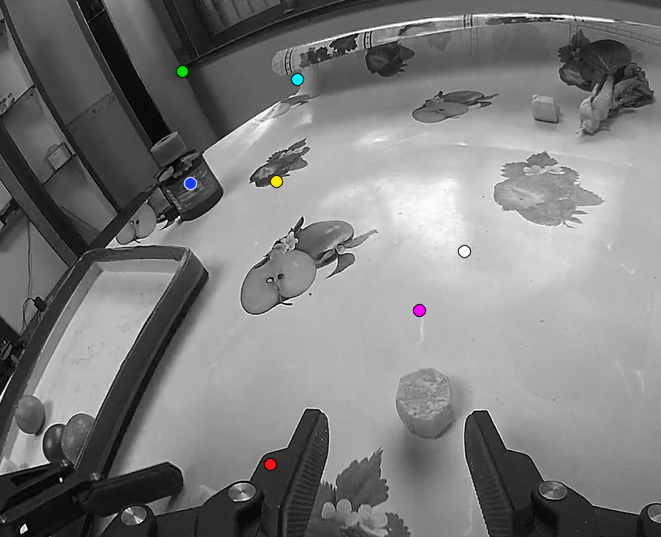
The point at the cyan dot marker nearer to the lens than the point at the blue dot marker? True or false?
false
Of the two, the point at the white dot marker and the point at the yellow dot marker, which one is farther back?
the point at the yellow dot marker
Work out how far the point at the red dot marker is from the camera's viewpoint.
8.9 cm
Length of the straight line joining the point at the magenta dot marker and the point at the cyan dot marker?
164.5 cm
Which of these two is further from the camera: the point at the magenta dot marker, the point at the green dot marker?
the point at the green dot marker
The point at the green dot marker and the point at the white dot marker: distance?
203.0 cm
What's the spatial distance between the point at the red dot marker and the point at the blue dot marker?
34.4 cm
